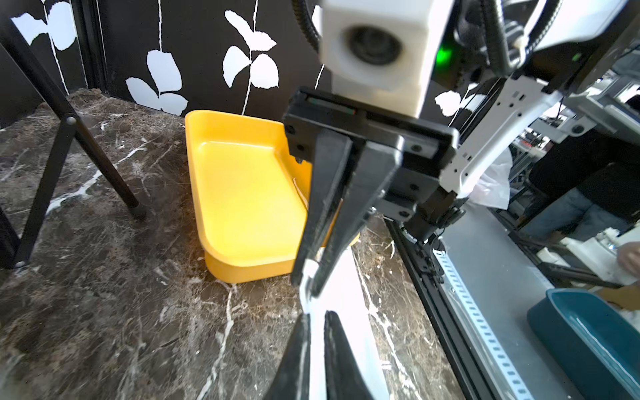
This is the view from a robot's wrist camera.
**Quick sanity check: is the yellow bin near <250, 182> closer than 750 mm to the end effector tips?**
yep

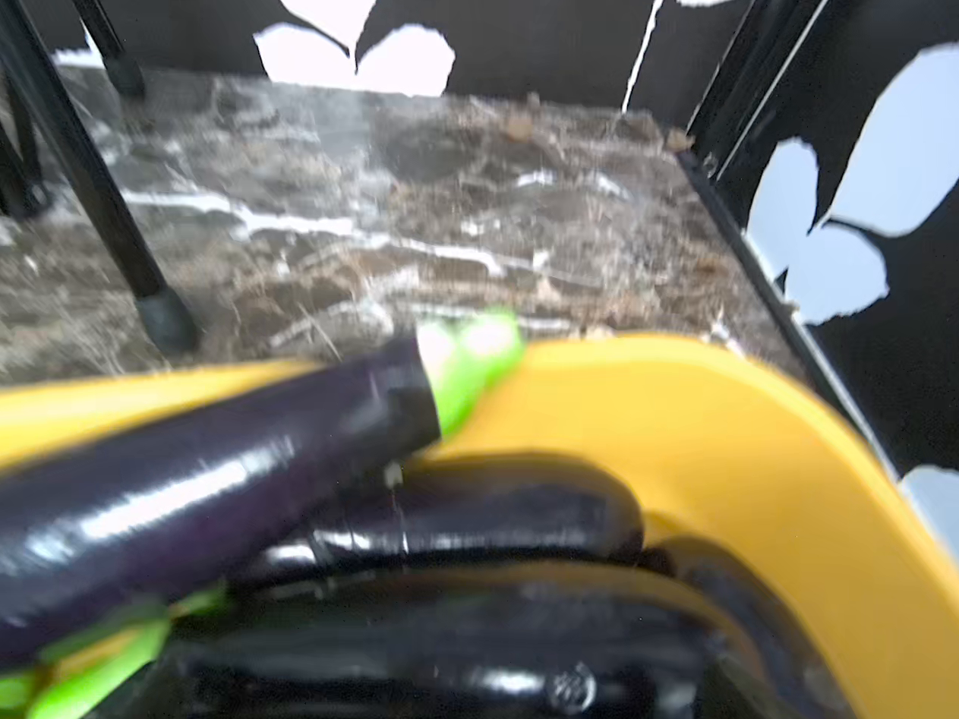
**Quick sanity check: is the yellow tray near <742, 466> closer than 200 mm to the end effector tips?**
yep

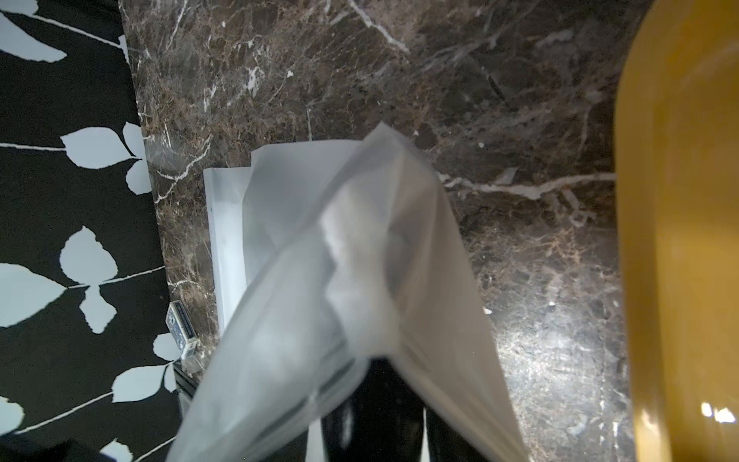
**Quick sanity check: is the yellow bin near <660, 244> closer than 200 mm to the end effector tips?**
yep

